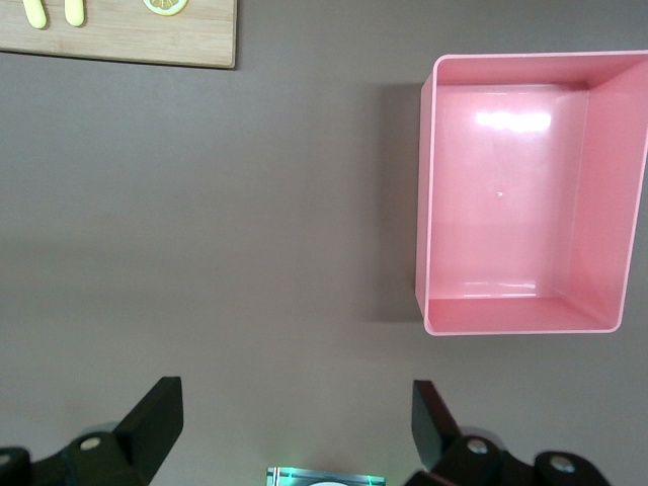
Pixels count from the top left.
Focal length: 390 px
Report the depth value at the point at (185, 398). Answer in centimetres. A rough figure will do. About 62cm
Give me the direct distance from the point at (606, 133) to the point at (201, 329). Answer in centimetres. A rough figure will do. About 61cm
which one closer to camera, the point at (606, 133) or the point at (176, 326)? The point at (606, 133)
